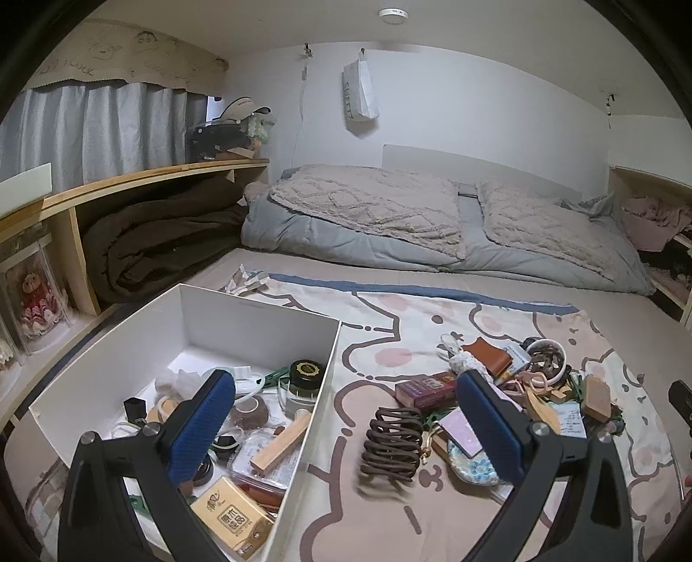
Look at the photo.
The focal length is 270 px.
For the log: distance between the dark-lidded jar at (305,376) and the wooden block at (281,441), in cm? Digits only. 11
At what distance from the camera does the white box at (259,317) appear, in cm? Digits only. 35
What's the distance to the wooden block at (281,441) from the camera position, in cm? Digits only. 24
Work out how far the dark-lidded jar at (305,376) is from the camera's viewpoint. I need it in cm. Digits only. 34
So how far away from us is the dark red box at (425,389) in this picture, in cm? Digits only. 32
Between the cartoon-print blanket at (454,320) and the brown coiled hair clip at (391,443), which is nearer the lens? brown coiled hair clip
